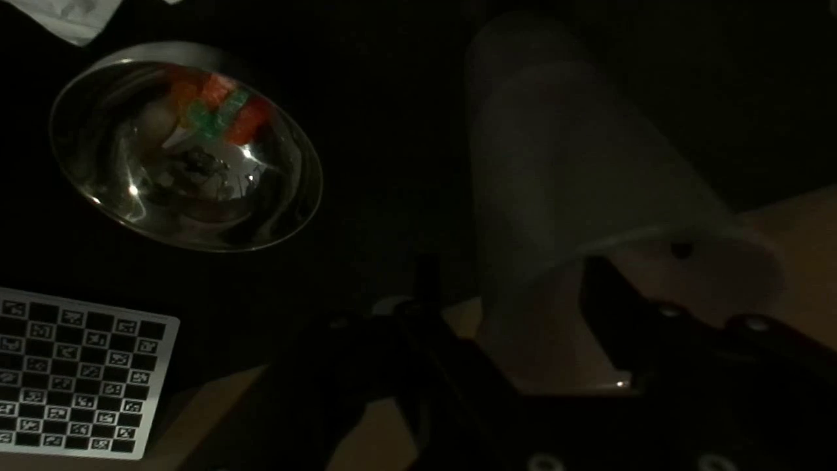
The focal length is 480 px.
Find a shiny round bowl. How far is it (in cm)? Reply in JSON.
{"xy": [213, 193], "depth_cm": 26.8}
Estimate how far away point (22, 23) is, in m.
0.236
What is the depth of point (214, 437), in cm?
8.3
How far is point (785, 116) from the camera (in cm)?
30.7
